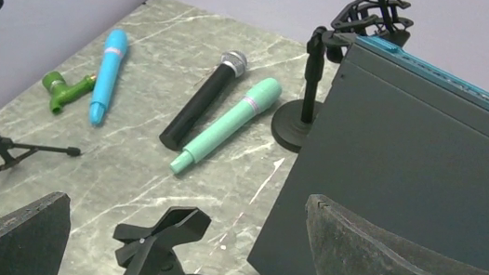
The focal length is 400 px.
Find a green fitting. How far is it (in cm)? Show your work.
Position in the image: (64, 92)
Opposite edges: (57, 71), (77, 99)
Size in pixels = √((77 − 57)² + (99 − 71)²) = 34 px
Actual size ≈ 6.8 cm
Distance = focal length × actual size / size in pixels = 400 × 6.8 / 34 = 80.0 cm
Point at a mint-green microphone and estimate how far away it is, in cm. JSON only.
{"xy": [264, 93], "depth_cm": 67.0}
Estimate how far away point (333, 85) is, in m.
0.364
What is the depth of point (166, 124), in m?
0.698
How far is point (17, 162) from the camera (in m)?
0.671
